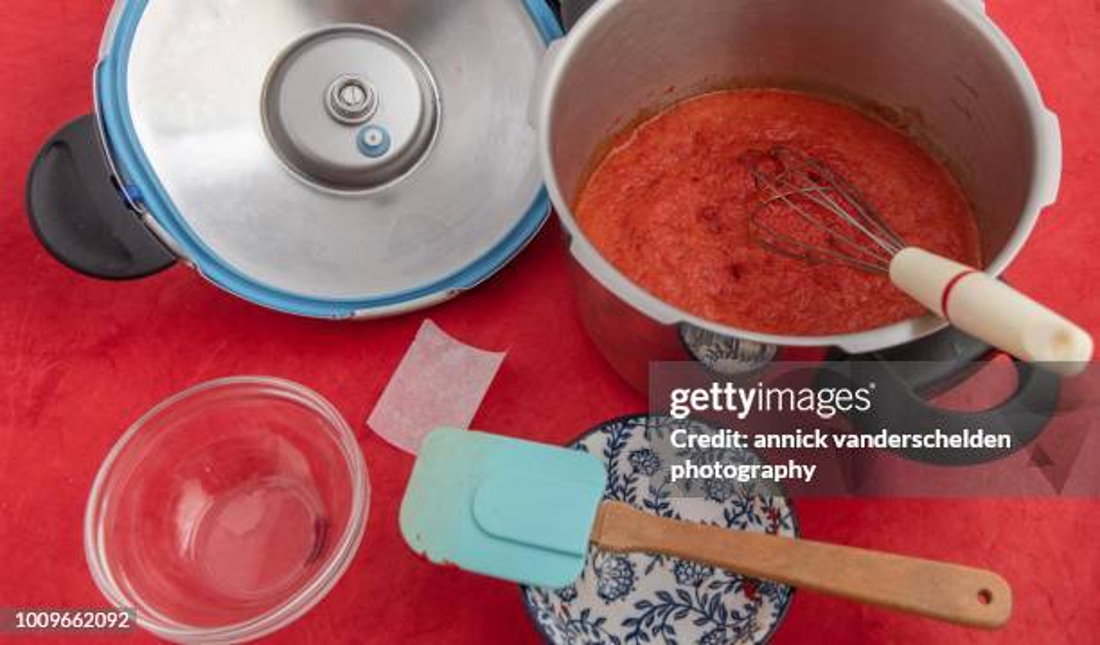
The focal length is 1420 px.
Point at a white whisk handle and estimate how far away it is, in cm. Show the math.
Position in the image: (993, 311)
Opposite edges: (894, 261), (1090, 360)
Apparent span = √((1090 - 894)² + (360 - 261)²) = 220 px
Actual span ≈ 8.1 cm
Depth = focal length × actual span / apparent span = 1420 × 8.1 / 220 = 52.3 cm
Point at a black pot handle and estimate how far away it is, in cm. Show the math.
Position in the image: (942, 376)
Opposite edges: (831, 358), (1054, 412)
Apparent span = √((1054 - 831)² + (412 - 358)²) = 229 px
Actual span ≈ 9.9 cm
Depth = focal length × actual span / apparent span = 1420 × 9.9 / 229 = 61.4 cm
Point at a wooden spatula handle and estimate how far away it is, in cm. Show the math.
Position in the image: (818, 566)
Opposite edges: (595, 523), (1009, 606)
Apparent span = √((1009 - 595)² + (606 - 523)²) = 422 px
Actual span ≈ 17.3 cm
Depth = focal length × actual span / apparent span = 1420 × 17.3 / 422 = 58.2 cm
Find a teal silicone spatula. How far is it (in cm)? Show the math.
Position in the image: (568, 516)
Opposite edges: (407, 489), (1011, 602)
Apparent span = √((1011 - 407)² + (602 - 489)²) = 614 px
Actual span ≈ 26.5 cm
Depth = focal length × actual span / apparent span = 1420 × 26.5 / 614 = 61.3 cm
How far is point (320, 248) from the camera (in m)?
0.73
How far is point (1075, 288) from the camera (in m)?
0.72
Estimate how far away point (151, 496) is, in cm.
67.9
